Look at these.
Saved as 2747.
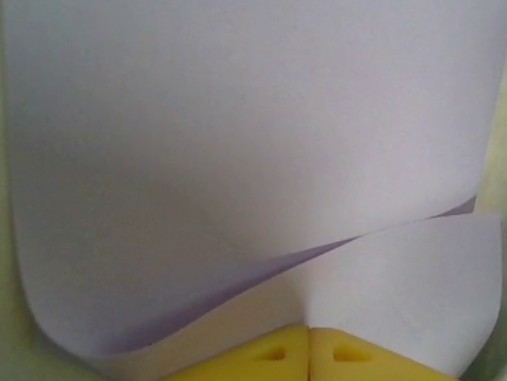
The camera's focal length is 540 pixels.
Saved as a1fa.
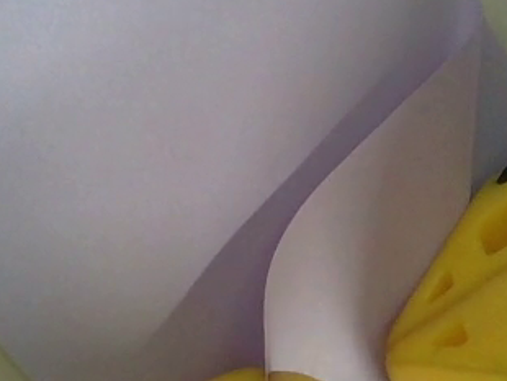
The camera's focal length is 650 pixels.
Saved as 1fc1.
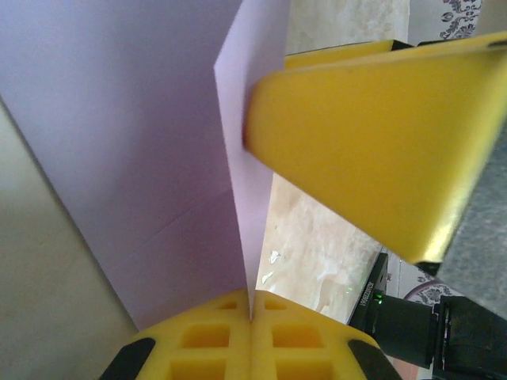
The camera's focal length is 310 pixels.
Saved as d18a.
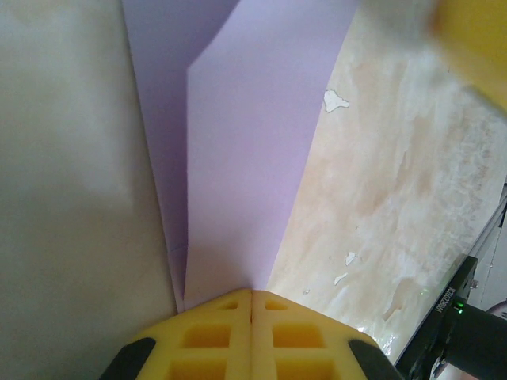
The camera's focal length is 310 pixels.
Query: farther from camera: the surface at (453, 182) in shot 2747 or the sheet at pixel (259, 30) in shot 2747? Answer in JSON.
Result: {"value": "surface at (453, 182) in shot 2747"}
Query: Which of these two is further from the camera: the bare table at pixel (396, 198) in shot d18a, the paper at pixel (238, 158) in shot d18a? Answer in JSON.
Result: {"value": "bare table"}
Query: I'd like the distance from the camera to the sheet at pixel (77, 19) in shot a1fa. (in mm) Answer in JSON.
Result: {"value_mm": 84}
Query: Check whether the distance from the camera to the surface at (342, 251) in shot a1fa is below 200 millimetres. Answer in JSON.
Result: {"value": true}
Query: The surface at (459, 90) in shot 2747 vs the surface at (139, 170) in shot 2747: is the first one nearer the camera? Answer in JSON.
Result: {"value": false}
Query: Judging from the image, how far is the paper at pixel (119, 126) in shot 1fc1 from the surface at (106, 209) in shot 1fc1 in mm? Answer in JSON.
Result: {"value_mm": 20}
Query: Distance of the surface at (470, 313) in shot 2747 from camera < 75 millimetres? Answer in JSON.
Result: {"value": false}
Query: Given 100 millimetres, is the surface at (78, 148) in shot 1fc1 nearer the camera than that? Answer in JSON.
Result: {"value": true}
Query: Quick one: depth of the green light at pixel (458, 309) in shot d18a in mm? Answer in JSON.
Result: {"value_mm": 303}
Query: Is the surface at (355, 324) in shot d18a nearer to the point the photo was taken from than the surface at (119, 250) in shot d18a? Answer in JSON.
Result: {"value": false}
